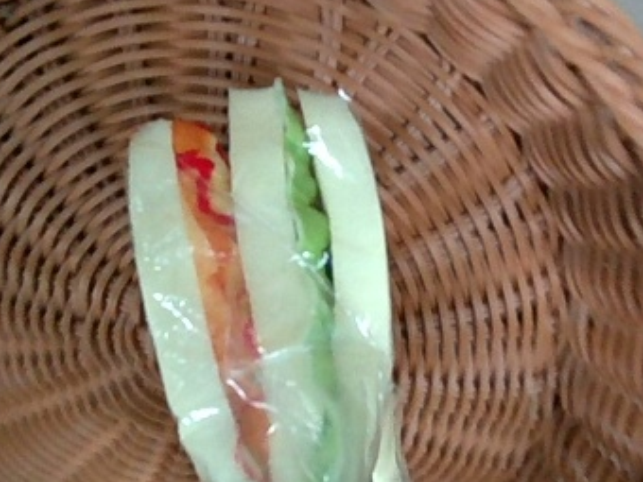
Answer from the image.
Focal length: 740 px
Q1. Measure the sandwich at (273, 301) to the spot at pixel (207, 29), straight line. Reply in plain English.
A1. A string stretched from the sandwich at (273, 301) to the spot at pixel (207, 29) would measure 8.7 centimetres.

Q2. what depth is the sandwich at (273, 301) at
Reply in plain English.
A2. The z-distance from the camera to the sandwich at (273, 301) is 15.0 centimetres.

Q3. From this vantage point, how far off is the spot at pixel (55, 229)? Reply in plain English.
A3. The spot at pixel (55, 229) sits 22.7 centimetres from the camera.

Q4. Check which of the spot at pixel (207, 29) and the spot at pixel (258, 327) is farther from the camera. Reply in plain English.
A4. Comparing the spot at pixel (258, 327) and the spot at pixel (207, 29), the more distant object is the spot at pixel (207, 29).

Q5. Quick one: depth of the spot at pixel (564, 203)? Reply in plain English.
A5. The range from the camera to the spot at pixel (564, 203) is 19.4 centimetres.

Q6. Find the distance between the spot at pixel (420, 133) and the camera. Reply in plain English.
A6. Judging by eye, the spot at pixel (420, 133) is 19.9 centimetres from the camera.

